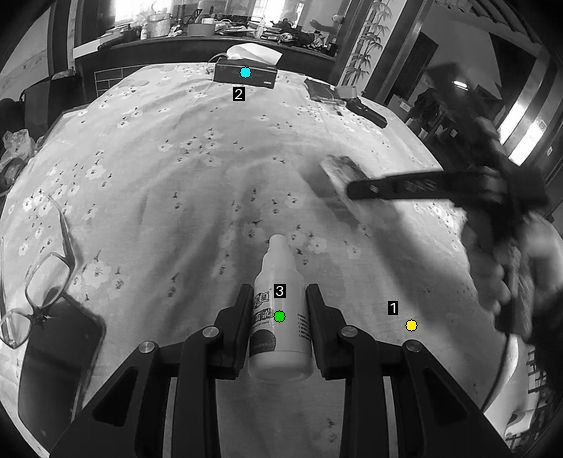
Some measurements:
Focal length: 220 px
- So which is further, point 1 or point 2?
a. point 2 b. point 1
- a. point 2
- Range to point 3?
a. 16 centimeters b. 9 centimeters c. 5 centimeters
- b. 9 centimeters
